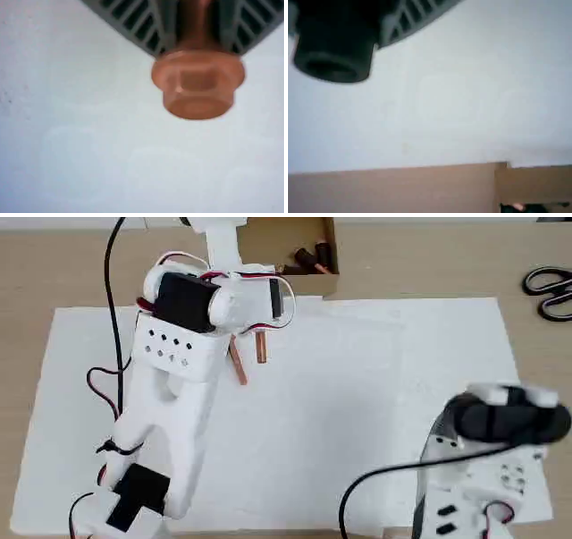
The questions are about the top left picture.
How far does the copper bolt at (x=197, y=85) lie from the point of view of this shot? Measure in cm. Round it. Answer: Approximately 7 cm.
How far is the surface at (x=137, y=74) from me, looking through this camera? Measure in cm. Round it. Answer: Close to 31 cm.
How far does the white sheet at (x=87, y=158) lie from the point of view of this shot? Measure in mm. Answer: About 290 mm from the camera.
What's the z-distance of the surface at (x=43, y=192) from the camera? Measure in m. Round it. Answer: 0.28 m.
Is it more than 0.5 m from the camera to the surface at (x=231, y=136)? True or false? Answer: False
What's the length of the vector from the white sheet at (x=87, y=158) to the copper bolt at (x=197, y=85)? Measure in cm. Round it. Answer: Estimated: 25 cm.
